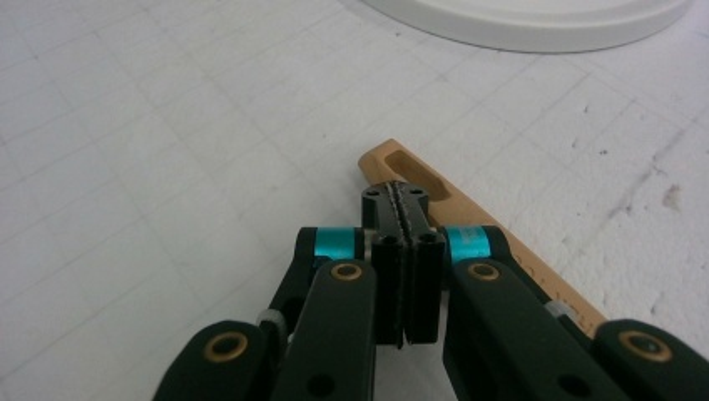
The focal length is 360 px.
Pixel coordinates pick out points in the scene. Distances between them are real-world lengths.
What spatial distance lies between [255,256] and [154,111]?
7.2 cm

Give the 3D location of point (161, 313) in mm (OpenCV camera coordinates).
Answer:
(-53, 31, 99)

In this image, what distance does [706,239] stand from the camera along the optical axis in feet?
0.363

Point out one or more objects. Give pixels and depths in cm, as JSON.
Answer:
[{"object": "wooden handle", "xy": [418, 179], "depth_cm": 10.2}]

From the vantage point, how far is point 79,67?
0.145 meters

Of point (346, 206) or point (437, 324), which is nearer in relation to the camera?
point (437, 324)

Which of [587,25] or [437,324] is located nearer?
[437,324]

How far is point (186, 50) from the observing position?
0.493 feet

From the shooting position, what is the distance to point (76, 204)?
0.377 ft

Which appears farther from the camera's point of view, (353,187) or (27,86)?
(27,86)

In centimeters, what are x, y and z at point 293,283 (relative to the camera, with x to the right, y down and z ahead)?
(-1.3, 1.7, 7.5)

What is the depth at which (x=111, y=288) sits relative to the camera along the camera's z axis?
0.102 meters

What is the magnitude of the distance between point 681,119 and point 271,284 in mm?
159

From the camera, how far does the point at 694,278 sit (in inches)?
4.13

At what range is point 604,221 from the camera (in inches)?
4.47

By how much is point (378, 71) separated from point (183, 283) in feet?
0.342

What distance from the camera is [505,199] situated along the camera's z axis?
0.117m

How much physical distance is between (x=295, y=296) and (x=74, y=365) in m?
0.067
